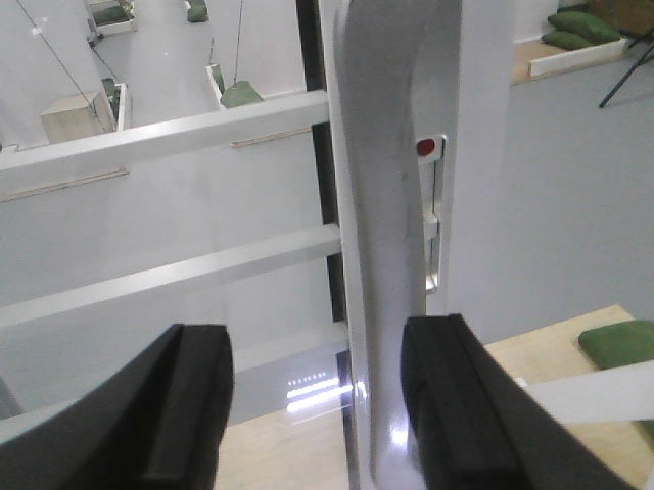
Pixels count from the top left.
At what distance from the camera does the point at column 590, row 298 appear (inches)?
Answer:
65.9 in
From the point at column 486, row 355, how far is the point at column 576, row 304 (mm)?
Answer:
1770 mm
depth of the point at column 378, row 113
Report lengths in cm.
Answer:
15.7 cm
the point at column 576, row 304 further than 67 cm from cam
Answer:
yes
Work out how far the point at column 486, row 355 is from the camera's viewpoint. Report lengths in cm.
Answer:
10.1 cm
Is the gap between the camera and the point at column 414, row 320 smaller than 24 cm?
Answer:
yes
